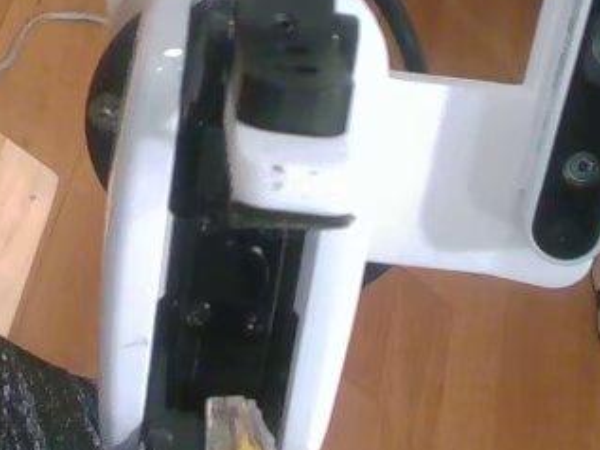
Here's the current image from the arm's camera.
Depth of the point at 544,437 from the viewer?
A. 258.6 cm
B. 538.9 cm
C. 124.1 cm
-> A.
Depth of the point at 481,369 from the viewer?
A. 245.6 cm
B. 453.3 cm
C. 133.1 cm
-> A.
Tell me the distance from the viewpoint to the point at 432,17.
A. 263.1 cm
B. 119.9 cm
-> A.
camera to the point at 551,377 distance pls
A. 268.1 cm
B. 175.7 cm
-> A.
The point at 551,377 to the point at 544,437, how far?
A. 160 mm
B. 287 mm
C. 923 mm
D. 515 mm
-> A.
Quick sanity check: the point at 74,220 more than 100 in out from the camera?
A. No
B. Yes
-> A.
